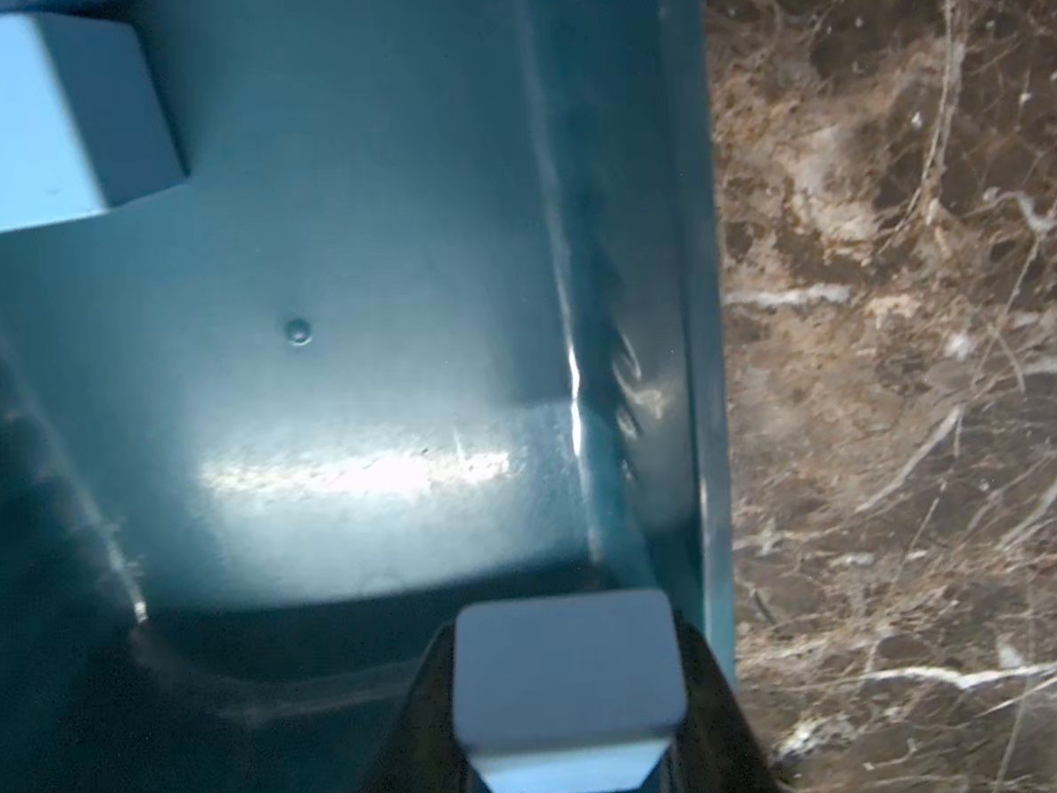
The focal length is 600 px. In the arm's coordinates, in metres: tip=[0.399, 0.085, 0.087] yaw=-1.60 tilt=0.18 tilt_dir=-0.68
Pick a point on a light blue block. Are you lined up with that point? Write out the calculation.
Light blue block: at (565, 665)
Where the gripper would land: (565, 653)
Offset right in the image ≈ -0.001 m
Offset up in the image ≈ 0.014 m
Image right, in the arm's axes = (cos(yaw), sin(yaw)) = (cos(-1.60), sin(-1.60)) = (-0.029, -1.000)
Image up, in the arm's axes = (-sin(yaw), cos(yaw)) = (1.000, -0.029)
Move = offset right · image right + offset up · image up = -0.001 · (-0.029, -1.000) + 0.014 · (1.000, -0.029) = (0.014, 0.001) m
Goal = tip + move = (0.399, 0.085) + (0.014, 0.001) = (0.413, 0.086) m
Distance to move = √(0.014² + 0.001²) = 0.014 m
Lined up (within 0.02 m)? 0.014 < 0.02, so yes
